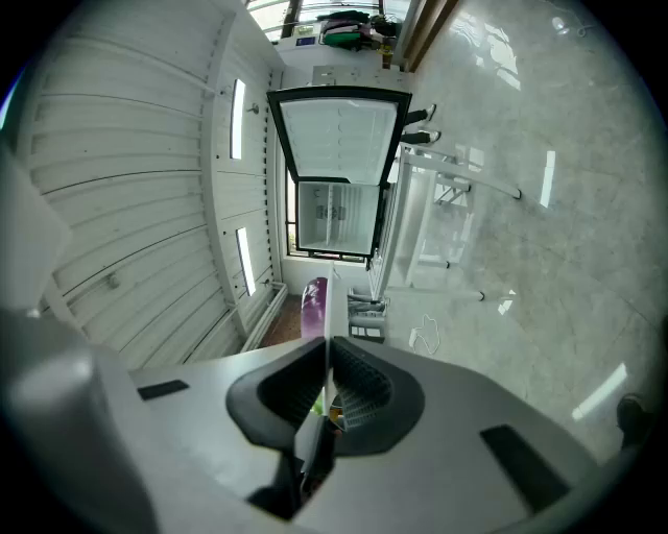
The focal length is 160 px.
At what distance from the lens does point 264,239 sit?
12.271 ft

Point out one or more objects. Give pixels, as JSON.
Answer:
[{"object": "eggplant", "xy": [312, 301]}]

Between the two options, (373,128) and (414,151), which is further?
(414,151)

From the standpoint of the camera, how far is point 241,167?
2369 mm

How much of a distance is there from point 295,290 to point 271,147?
3.790 m

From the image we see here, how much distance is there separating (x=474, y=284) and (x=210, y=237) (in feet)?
10.139

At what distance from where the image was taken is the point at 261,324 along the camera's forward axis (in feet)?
10.617

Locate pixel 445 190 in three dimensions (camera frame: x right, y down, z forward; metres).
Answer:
(1.143, -0.755, 1.332)

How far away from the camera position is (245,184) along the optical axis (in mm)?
2624

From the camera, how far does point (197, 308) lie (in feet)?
6.035

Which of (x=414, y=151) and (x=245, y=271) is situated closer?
(x=414, y=151)

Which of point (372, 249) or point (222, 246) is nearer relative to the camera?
point (372, 249)

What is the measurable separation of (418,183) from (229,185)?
273.7 cm

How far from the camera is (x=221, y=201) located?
6.871ft

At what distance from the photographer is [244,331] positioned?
2.809 meters

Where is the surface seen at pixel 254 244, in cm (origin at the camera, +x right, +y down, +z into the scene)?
(-176.0, -43.3, 328.5)

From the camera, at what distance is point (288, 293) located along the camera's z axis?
4.665 meters

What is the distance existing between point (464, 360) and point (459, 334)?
211 millimetres
